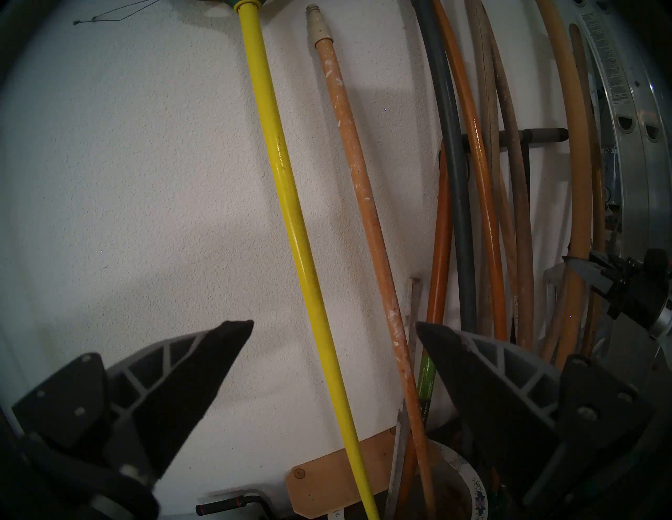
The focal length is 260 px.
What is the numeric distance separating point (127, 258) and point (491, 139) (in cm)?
62.7

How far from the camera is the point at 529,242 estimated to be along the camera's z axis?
453mm

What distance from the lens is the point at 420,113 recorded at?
43.5 centimetres

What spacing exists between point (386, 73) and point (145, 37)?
373mm

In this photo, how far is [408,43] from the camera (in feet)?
1.282

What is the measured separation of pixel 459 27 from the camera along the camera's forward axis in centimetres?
41.0

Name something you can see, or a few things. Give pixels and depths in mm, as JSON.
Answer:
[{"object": "speckled wooden stick", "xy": [363, 189], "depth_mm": 341}]

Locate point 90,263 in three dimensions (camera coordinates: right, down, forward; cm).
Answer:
(-36.2, 0.7, 32.1)

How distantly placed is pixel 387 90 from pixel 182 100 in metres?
0.319

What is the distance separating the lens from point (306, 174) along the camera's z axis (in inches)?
15.67

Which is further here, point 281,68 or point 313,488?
point 313,488

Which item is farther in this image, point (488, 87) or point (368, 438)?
point (368, 438)

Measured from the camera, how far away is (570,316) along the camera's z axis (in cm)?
37.1

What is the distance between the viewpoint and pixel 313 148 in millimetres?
391

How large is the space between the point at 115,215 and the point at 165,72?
211mm

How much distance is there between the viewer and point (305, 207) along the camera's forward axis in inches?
16.24

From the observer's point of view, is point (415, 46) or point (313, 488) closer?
point (415, 46)

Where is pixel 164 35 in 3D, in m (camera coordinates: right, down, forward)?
(-0.234, -0.309, 0.273)
